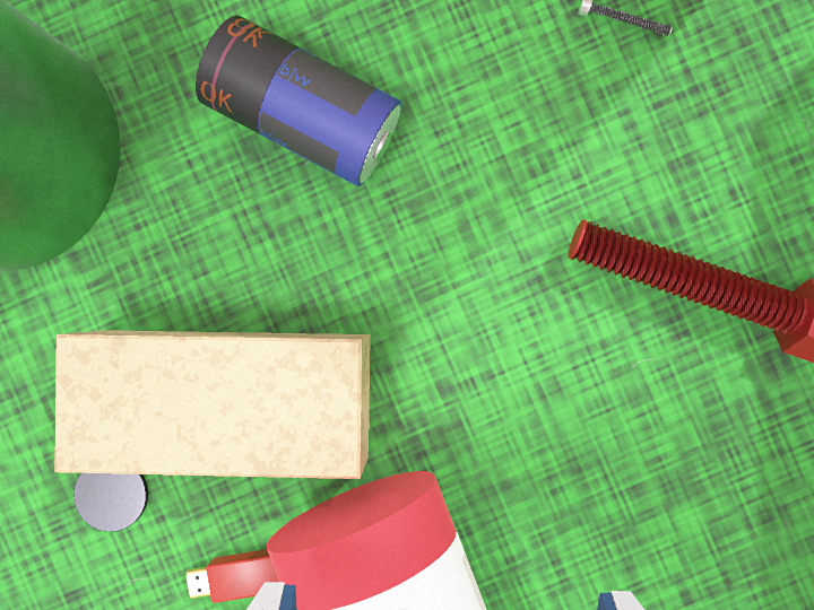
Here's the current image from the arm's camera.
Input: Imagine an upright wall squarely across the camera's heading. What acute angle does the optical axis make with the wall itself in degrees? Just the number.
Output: 2
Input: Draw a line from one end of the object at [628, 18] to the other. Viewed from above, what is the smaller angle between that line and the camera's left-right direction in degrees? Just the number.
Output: 18
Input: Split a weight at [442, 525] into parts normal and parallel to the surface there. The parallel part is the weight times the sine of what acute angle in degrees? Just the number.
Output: 69
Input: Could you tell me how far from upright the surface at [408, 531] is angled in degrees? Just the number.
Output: 53
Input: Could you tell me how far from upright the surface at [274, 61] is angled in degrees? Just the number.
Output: 71
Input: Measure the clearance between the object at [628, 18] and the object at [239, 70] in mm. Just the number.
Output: 58
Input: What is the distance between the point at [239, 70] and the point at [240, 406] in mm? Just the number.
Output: 86
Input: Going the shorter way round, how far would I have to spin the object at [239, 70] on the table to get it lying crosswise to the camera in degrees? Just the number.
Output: 28
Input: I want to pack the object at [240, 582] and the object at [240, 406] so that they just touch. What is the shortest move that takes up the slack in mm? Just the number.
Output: 28
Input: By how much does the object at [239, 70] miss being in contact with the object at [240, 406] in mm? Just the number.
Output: 41
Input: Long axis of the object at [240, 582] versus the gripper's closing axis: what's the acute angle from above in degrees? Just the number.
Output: 11
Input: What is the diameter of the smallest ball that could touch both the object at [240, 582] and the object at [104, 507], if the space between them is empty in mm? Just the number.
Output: 21
